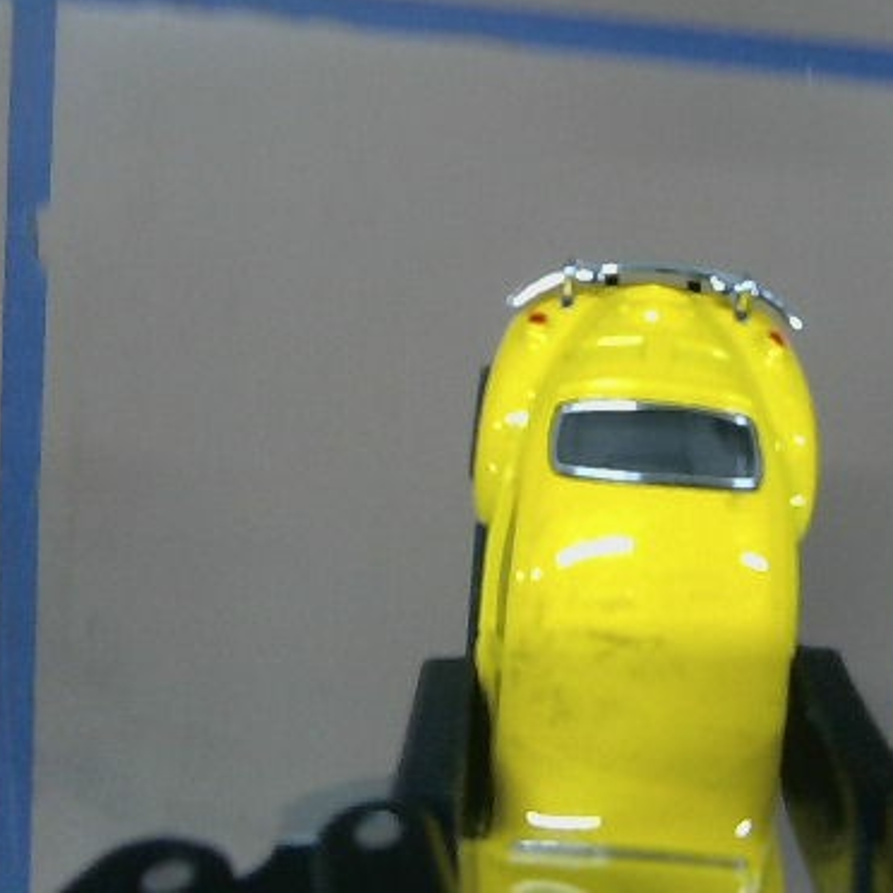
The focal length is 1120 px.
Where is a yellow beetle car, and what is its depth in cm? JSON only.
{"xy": [644, 459], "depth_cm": 14.5}
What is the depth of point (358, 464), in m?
0.283
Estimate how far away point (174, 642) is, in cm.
28.4
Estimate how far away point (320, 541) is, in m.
0.284
